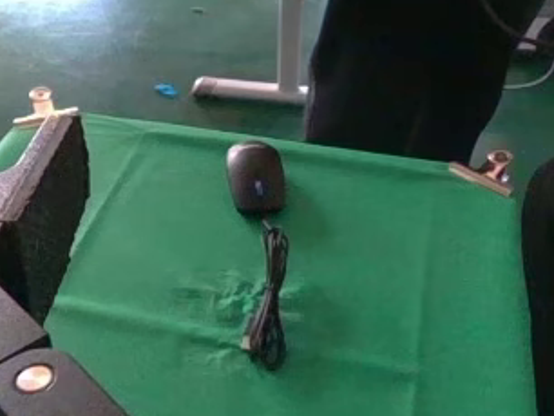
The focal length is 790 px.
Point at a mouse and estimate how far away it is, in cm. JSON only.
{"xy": [256, 174], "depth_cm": 82.1}
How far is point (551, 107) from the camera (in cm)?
227.9
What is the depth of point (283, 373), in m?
0.657
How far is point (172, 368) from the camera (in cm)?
65.6
